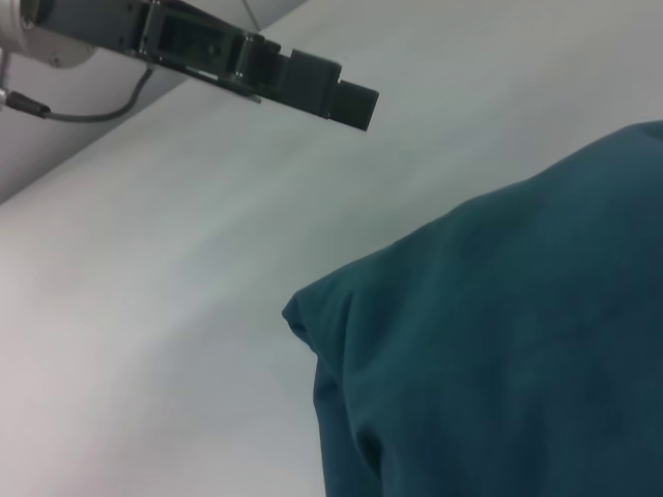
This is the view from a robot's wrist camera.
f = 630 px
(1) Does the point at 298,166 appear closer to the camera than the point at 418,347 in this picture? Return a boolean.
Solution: False
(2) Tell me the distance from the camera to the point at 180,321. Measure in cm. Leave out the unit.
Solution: 39.3
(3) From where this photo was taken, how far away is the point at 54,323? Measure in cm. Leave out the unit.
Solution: 45.8
